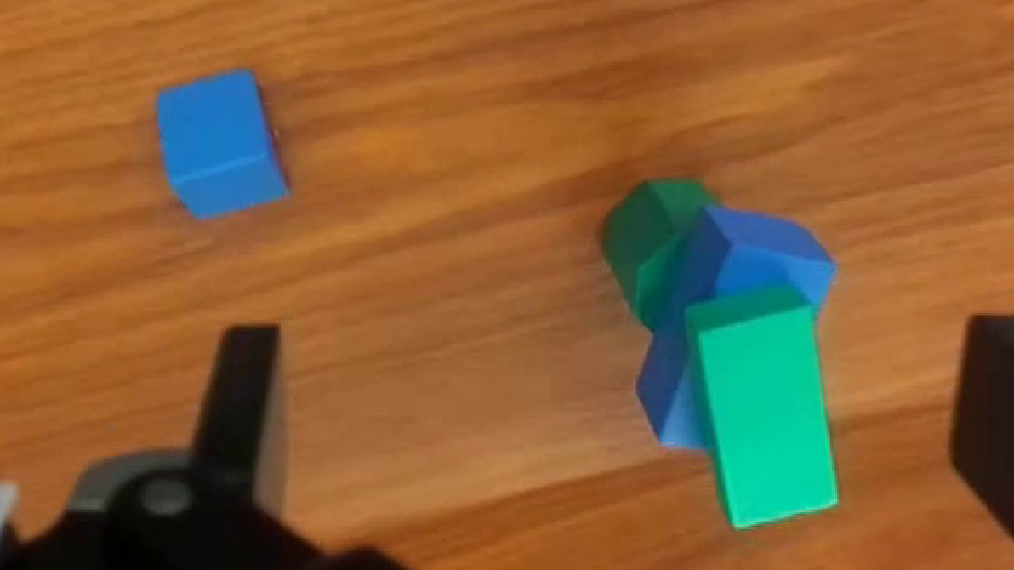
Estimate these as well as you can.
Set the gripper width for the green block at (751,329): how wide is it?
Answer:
2.9 centimeters
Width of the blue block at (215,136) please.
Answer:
3.1 centimeters
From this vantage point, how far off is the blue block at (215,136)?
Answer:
35.5 centimeters
